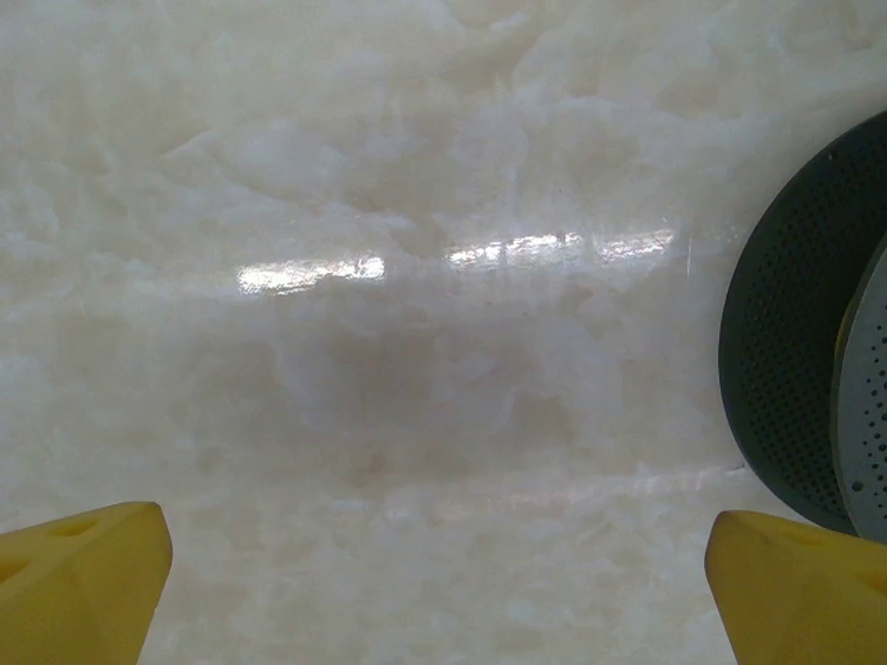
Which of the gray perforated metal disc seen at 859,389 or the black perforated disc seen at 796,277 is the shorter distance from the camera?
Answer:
gray perforated metal disc
